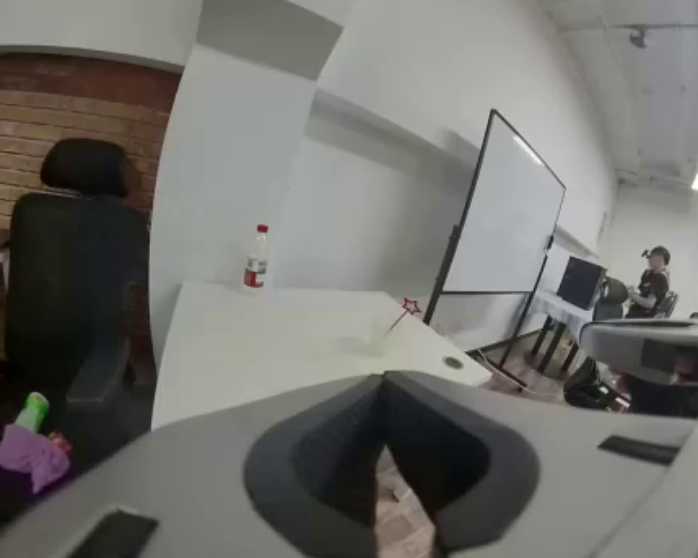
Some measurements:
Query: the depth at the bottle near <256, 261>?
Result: approximately 28.0in
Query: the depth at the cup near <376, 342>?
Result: approximately 25.1in
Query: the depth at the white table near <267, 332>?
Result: approximately 24.9in
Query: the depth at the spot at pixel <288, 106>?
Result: approximately 25.3in
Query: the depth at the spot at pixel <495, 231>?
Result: approximately 41.6in
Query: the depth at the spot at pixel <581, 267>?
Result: approximately 66.6in
